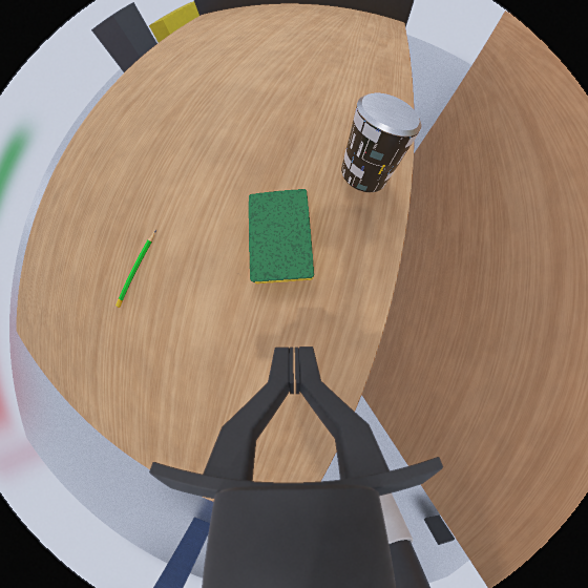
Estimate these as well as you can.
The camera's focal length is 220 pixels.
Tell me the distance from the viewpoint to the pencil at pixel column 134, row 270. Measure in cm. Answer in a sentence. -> The pencil at pixel column 134, row 270 is at a depth of 26.4 centimetres.
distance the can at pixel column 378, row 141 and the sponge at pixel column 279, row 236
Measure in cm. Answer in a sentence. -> The vector from the can at pixel column 378, row 141 to the sponge at pixel column 279, row 236 has a length of 14.5 centimetres.
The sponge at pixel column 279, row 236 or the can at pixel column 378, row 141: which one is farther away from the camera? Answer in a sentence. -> Given the sponge at pixel column 279, row 236 and the can at pixel column 378, row 141, the farther one from the lens is the sponge.
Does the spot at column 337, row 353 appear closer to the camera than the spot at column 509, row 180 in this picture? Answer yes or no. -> Yes.
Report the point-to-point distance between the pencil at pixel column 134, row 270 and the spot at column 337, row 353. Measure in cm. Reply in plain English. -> Straight-line distance, the pencil at pixel column 134, row 270 to the spot at column 337, row 353: 30.4 centimetres.
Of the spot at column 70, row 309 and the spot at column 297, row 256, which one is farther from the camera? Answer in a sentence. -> Checking the spot at column 297, row 256 against the spot at column 70, row 309, the farther from the camera turns out to be the spot at column 70, row 309.
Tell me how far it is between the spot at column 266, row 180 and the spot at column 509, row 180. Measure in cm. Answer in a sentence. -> From the spot at column 266, row 180 to the spot at column 509, row 180 it is 65.7 centimetres.
